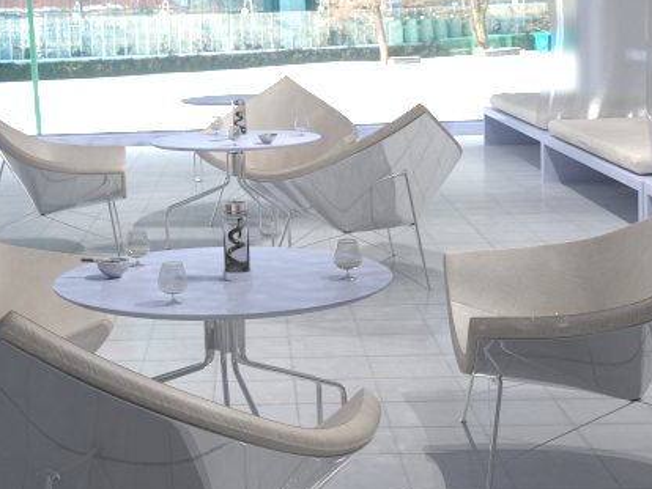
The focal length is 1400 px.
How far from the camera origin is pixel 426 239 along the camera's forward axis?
694cm

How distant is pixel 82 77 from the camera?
43.0 ft

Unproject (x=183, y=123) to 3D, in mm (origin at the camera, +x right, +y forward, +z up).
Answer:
(-1353, 13240, 1153)

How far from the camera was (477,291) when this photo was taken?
13.0ft

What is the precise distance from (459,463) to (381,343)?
1252 millimetres

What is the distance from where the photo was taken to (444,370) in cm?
459

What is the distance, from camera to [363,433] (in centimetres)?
244

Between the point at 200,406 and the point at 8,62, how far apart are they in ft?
37.5

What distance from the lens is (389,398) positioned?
428cm

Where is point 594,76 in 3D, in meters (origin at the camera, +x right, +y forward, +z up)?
(1.62, 8.77, 1.04)

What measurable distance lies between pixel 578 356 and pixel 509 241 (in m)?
3.59

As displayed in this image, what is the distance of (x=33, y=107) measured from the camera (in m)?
13.1

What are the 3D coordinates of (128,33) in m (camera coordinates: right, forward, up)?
(-1.86, 13.06, 2.00)

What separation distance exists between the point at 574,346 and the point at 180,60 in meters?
10.3

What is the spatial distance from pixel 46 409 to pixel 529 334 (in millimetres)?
1406

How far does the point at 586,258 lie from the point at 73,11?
385 inches

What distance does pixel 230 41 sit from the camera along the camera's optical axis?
43.1 feet

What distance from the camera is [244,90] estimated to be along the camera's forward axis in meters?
13.2
